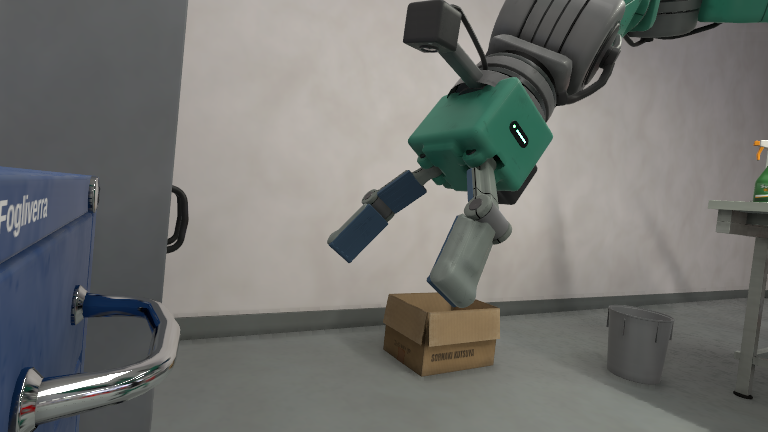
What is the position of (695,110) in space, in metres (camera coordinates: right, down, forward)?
(2.732, -0.925, 3.570)

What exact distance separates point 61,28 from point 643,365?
2.007 m

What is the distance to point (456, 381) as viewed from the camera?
1490 millimetres

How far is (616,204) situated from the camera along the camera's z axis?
120.94 inches

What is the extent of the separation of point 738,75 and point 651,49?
1.586 m

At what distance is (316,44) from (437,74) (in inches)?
26.54

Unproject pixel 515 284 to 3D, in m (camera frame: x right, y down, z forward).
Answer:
(0.833, 0.434, 2.577)

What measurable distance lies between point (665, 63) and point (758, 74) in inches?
72.56

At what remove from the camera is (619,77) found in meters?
2.962

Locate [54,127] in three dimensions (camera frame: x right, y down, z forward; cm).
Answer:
(-27.2, -7.3, 33.6)

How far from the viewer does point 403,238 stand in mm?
2117

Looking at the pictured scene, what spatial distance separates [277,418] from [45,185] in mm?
1161

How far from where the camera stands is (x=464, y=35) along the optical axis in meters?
2.213

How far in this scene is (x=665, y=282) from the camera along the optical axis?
3.544 m

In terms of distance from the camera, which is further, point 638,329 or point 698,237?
point 698,237

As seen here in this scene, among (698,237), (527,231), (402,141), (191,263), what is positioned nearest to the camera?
(191,263)

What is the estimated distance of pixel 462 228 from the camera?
0.200 metres

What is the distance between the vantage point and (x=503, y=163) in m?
0.244

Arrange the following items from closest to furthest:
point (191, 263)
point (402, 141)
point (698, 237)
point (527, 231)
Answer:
point (191, 263) → point (402, 141) → point (527, 231) → point (698, 237)

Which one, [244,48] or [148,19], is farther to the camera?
[244,48]

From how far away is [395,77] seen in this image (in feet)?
6.614

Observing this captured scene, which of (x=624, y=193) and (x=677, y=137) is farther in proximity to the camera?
(x=677, y=137)

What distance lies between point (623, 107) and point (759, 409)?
217.1 cm
